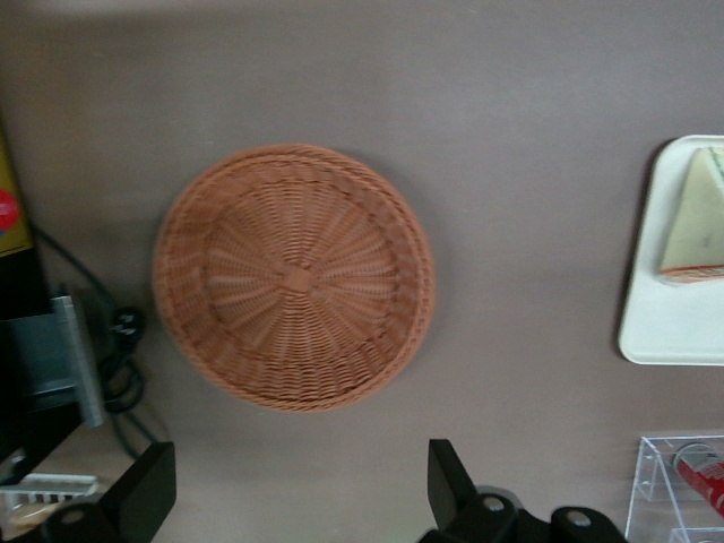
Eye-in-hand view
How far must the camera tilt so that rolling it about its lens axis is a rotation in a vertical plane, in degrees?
75
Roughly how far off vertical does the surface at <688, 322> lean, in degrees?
89
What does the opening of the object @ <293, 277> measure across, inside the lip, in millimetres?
276
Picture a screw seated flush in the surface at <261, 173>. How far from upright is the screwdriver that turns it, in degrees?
57
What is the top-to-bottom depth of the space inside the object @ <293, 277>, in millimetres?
43
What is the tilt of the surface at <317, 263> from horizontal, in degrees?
1
